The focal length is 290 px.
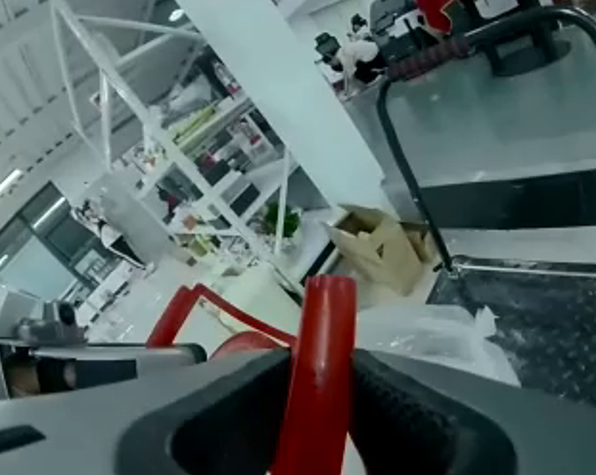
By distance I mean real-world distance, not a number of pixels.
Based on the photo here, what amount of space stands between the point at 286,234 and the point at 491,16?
8.147 feet

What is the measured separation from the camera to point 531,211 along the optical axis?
51.2 centimetres

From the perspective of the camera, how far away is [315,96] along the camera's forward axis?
117.4 cm

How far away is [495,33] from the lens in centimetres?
36.1

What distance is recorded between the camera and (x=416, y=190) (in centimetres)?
71.2

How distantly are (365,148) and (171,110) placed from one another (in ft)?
3.020

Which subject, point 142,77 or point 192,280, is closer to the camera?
point 142,77

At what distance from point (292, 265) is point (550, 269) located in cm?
119.9

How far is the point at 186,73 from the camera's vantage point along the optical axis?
1645mm

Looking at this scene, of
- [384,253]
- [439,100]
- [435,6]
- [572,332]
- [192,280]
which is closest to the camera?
[572,332]

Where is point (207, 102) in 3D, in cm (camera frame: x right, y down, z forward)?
(-42.7, -61.7, 123.7)

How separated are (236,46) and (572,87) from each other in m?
1.547

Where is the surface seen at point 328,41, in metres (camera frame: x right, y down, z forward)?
(0.553, -3.888, 4.966)

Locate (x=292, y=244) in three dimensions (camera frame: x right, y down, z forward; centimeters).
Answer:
(-3.6, 4.2, 176.3)

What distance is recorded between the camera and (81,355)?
0.530 feet

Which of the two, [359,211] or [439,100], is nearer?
[359,211]

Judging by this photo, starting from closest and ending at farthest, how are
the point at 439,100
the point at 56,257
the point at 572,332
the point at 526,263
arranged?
the point at 572,332 < the point at 526,263 < the point at 439,100 < the point at 56,257

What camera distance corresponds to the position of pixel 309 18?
7401 mm

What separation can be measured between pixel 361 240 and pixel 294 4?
8404 mm

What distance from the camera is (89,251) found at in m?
5.207

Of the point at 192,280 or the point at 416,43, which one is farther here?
the point at 192,280

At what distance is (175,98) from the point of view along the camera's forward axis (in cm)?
123.9

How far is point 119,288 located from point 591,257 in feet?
20.853
